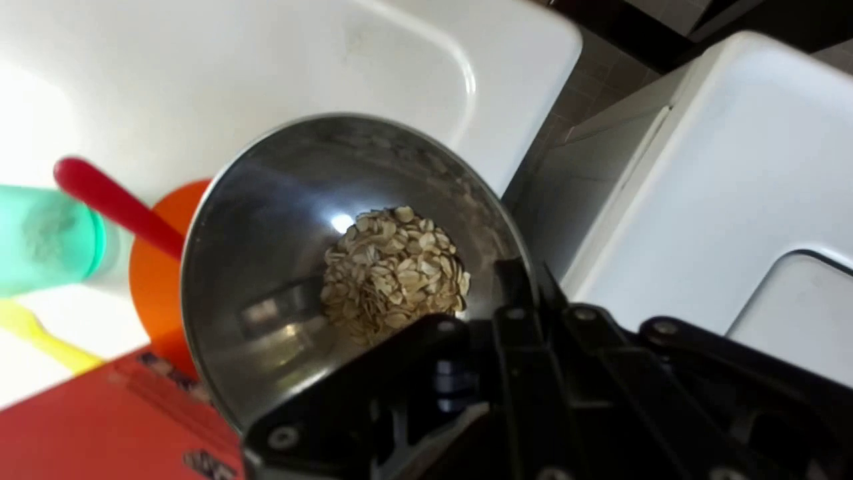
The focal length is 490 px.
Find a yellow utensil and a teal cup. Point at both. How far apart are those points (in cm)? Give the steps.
Yellow utensil: pixel (18, 322), depth ≈ 33.9 cm
Teal cup: pixel (51, 229), depth ≈ 28.0 cm
Offset across the image ≈ 9.3 cm
Depth offset = 33.9 − 28.0 = 5.9 cm
Distance = √(offset across the image² + depth offset²) = √(9.3² + 5.9²) = 11.0 cm
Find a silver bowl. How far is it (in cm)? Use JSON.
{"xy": [244, 241], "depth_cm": 19.5}
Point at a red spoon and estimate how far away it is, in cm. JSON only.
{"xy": [164, 237], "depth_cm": 24.7}
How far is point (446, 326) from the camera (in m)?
0.119
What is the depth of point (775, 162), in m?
0.258
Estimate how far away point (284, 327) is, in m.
0.211
